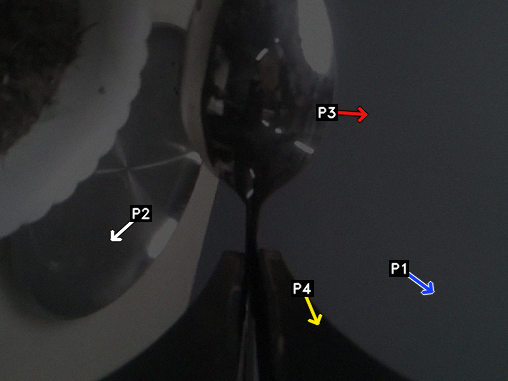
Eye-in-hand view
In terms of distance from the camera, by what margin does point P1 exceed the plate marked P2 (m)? It's 0.357 m farther away.
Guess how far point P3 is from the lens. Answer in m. That's 0.687 m.
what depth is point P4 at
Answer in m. The camera is 0.078 m from point P4.
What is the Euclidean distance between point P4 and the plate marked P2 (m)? My estimate is 0.290 m.
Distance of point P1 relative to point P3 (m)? My estimate is 0.329 m.
